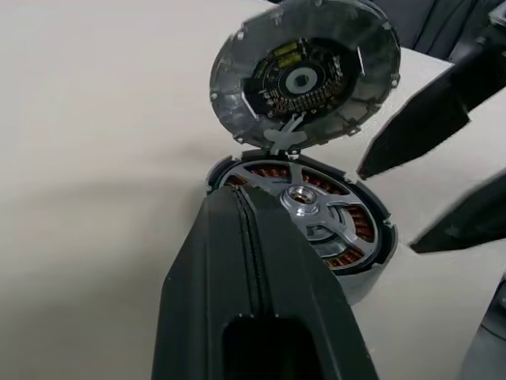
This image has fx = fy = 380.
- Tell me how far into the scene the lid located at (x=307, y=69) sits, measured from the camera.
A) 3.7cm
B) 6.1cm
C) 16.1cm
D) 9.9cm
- C)
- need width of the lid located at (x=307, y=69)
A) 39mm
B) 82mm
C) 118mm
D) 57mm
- B)
